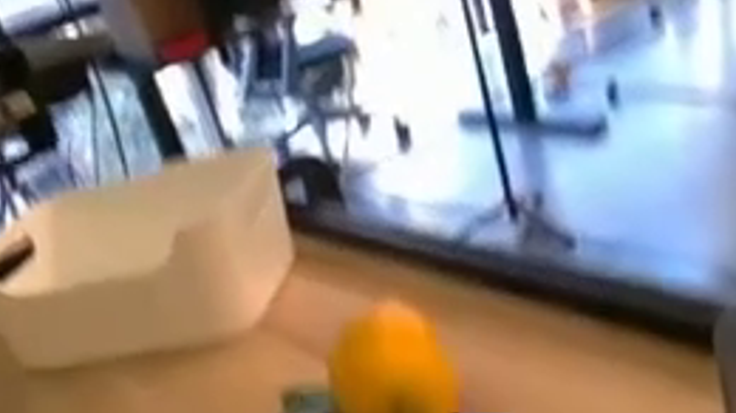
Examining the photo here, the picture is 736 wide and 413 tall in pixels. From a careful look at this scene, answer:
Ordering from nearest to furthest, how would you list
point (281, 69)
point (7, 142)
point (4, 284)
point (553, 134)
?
point (7, 142) < point (4, 284) < point (553, 134) < point (281, 69)

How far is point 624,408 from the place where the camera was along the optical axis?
38.6cm

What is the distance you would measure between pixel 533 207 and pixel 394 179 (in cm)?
67.1

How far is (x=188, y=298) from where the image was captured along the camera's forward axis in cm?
53.6

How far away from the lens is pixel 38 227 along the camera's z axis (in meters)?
0.652

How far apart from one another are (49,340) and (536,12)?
431.2 cm

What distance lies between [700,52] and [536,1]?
0.909m

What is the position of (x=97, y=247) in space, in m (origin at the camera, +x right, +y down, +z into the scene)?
(-0.201, 0.031, 0.671)

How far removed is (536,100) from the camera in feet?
12.704

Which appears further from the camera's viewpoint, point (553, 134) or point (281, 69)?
point (281, 69)

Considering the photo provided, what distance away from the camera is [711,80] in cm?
366.2

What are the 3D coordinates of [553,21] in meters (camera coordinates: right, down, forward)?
(0.901, -0.900, 4.672)

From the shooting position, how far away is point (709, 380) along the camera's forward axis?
388mm

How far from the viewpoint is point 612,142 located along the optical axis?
3.321m

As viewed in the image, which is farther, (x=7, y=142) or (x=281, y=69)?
(x=281, y=69)

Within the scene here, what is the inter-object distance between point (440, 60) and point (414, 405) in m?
4.125

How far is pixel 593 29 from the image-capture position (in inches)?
181.84

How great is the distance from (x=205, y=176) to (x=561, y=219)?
90.54 inches

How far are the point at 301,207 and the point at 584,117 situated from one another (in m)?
3.112

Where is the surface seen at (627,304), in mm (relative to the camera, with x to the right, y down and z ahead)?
(121, 47, 436)

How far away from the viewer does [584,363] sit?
0.426 meters

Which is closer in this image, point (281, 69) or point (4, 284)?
point (4, 284)

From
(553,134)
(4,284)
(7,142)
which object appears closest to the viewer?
(7,142)
